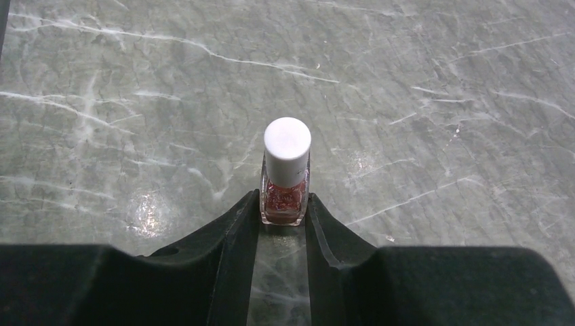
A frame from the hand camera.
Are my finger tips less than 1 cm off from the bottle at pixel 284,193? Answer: No.
